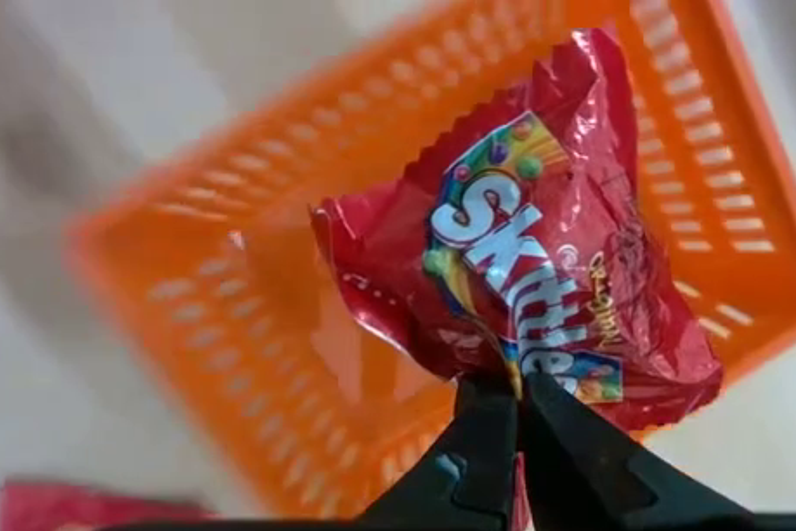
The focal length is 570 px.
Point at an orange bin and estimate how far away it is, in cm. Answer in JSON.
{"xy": [325, 413], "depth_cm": 17.5}
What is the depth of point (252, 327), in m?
0.16
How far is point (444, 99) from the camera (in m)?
0.17
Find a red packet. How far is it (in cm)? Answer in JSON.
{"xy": [495, 254], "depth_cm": 10.3}
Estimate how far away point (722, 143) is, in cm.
14.9
